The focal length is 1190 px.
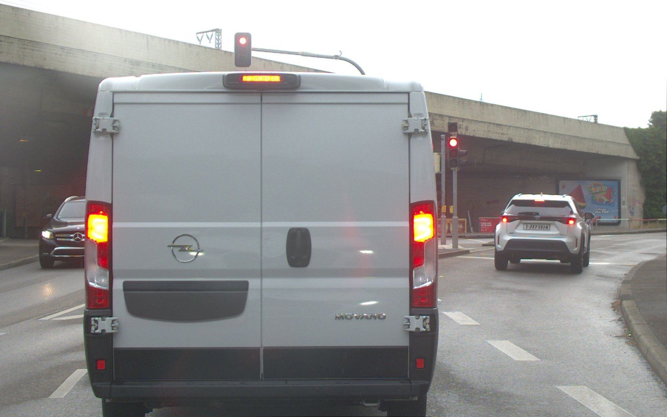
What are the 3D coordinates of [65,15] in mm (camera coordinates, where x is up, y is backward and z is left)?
(5965, -37834, 8435)

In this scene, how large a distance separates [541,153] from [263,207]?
61.7m

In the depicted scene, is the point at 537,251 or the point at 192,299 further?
the point at 537,251

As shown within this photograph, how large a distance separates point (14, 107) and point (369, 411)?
116 ft

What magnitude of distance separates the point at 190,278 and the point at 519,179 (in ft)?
218

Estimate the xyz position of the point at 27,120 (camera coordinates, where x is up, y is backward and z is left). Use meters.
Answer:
(3.15, -45.00, 11.47)

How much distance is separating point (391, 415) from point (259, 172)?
1.78 meters

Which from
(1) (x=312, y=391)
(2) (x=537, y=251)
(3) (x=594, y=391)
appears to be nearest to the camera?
(1) (x=312, y=391)

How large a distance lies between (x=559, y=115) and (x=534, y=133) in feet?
9.65

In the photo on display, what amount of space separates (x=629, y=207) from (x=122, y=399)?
6779 centimetres

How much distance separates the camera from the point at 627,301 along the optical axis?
56.7ft

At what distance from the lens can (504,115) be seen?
59.0 metres

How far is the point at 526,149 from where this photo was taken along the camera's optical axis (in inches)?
2584

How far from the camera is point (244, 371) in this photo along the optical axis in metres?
6.67

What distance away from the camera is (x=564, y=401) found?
29.5 ft

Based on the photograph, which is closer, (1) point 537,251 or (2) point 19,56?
(1) point 537,251

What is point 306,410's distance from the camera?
268 inches

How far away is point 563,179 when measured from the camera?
71.9 meters

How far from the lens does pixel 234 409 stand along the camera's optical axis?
700cm

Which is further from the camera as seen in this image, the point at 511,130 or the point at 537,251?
the point at 511,130

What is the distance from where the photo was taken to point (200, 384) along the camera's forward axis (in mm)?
6586

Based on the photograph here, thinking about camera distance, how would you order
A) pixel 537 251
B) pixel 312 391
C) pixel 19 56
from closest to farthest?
pixel 312 391 < pixel 537 251 < pixel 19 56

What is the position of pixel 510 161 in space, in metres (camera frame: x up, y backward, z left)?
(2.31, -64.48, -9.73)
